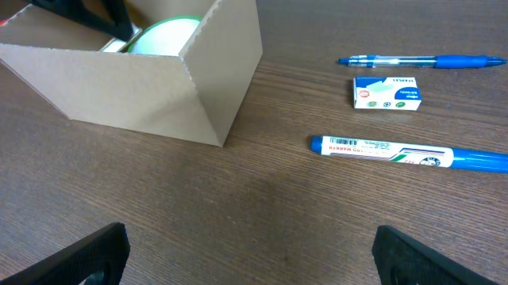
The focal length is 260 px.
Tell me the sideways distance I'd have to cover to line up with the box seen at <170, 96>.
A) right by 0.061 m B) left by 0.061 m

B) left by 0.061 m

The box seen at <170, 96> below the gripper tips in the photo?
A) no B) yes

A) no

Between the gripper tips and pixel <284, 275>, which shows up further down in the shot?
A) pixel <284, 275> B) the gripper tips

A) pixel <284, 275>

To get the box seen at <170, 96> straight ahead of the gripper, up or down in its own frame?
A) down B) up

B) up

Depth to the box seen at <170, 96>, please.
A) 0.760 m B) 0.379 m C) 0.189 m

C) 0.189 m

